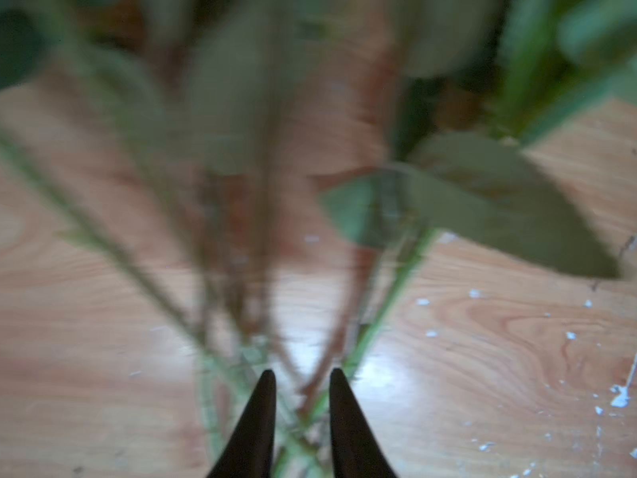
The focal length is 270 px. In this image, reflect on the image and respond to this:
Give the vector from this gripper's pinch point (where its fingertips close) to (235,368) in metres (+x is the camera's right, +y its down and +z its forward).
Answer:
(-0.033, 0.011, 0.035)

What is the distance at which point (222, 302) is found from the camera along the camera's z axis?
123mm

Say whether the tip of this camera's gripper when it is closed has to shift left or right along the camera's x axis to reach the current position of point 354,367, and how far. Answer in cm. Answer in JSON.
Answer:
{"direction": "right", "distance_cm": 2.6}

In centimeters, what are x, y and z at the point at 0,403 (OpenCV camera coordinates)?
(-15.0, 7.2, 11.8)

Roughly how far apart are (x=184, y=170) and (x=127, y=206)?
1.13 inches

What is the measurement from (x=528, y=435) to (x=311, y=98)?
21.3 cm

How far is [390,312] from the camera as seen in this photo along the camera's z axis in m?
0.137

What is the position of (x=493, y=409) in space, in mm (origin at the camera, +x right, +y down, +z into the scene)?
(98, 90, 162)

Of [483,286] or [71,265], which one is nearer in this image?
[71,265]

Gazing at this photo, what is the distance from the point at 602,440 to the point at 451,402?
0.107 meters

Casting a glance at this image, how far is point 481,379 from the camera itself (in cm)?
15.6

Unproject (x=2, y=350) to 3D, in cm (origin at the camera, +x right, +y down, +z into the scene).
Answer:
(-14.4, 4.7, 11.3)

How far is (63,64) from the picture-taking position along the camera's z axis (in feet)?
0.303

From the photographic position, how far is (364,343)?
137 millimetres

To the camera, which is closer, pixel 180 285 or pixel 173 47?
pixel 173 47

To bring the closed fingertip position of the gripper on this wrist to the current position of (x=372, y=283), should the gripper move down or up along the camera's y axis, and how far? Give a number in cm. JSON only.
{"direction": "up", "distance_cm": 2.8}

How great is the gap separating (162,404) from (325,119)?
0.490ft

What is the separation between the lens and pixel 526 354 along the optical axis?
0.513ft

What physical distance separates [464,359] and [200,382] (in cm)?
13.8

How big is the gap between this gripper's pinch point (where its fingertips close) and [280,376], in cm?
4.6

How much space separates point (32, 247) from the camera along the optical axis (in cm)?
10.6

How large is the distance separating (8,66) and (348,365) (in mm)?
165

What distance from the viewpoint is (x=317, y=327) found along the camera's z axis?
13.3 cm

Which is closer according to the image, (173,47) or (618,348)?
(173,47)

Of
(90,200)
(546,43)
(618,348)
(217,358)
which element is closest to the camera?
(546,43)

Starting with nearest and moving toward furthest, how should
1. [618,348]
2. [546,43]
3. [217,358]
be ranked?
1. [546,43]
2. [217,358]
3. [618,348]

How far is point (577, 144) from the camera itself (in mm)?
132
